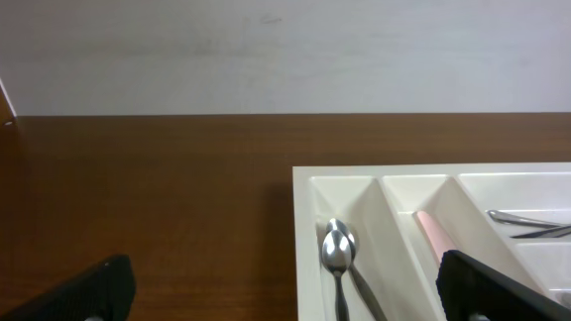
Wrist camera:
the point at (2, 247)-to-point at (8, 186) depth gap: 9 cm
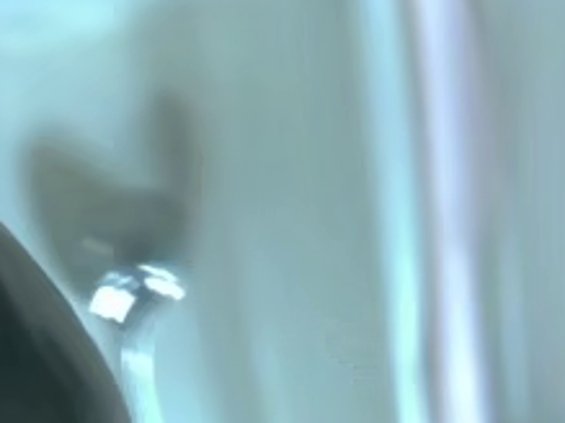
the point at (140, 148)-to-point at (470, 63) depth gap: 4 cm
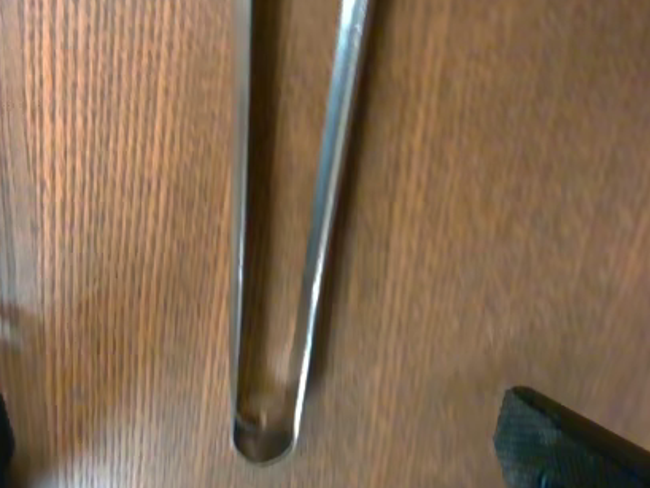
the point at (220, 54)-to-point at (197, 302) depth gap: 2 cm
